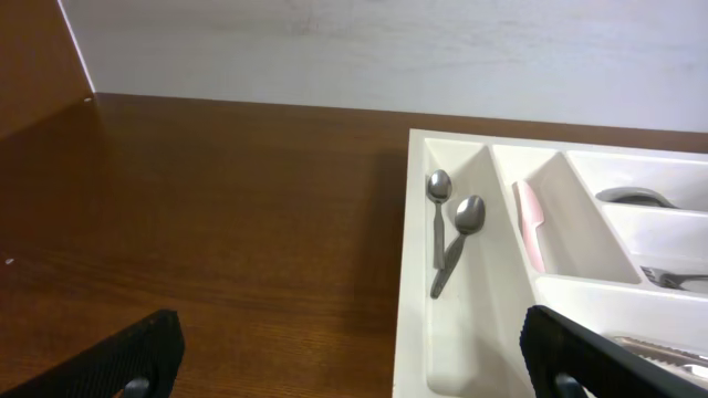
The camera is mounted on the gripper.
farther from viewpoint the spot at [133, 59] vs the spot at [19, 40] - The spot at [133, 59].
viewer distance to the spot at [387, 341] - 10.5 inches.
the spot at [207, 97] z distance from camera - 25.6 inches.
